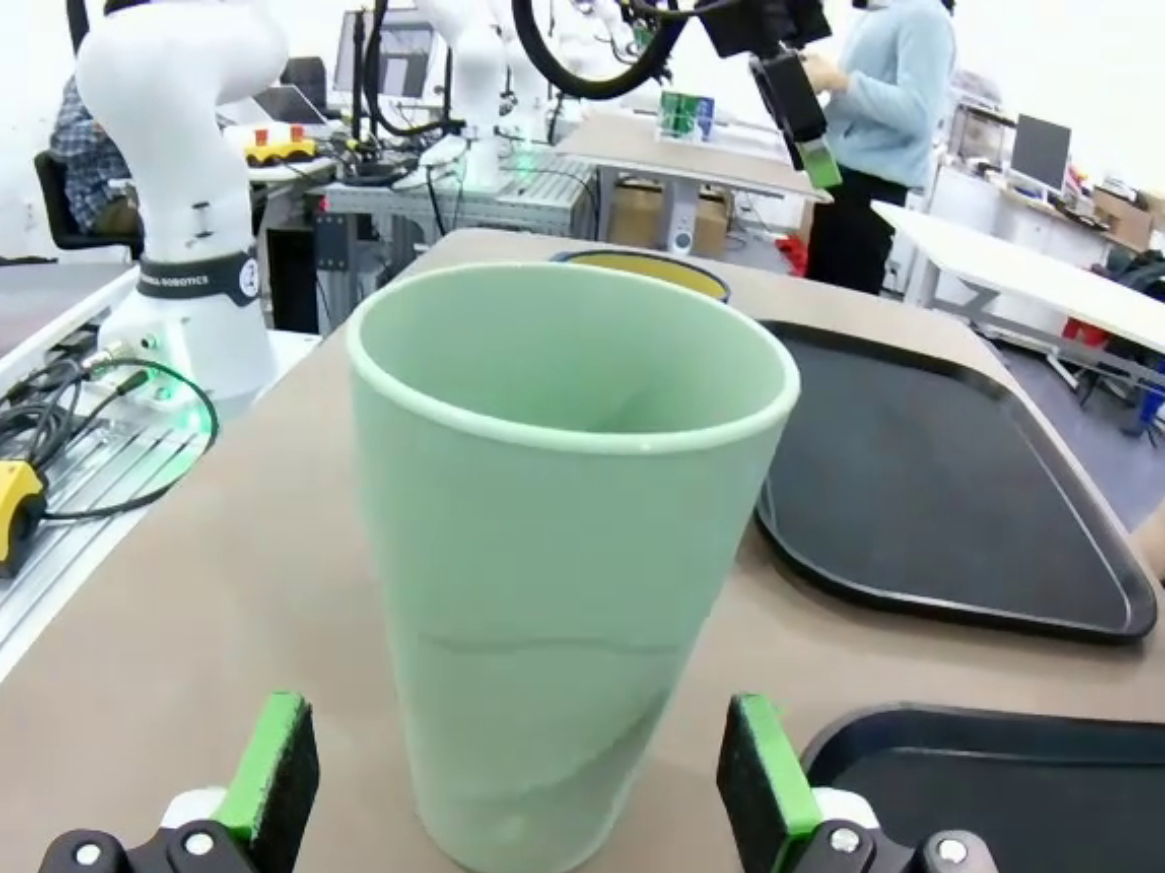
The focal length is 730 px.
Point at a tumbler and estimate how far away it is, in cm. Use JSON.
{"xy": [565, 591], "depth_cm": 12.1}
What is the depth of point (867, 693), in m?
0.274
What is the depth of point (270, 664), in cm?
26.7
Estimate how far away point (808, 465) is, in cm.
41.4
